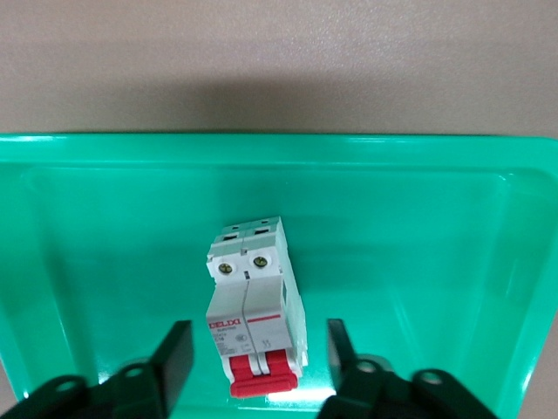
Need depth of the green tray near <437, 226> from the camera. roughly 19.9 centimetres
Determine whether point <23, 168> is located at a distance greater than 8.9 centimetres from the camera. yep
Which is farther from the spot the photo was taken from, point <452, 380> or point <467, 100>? point <467, 100>
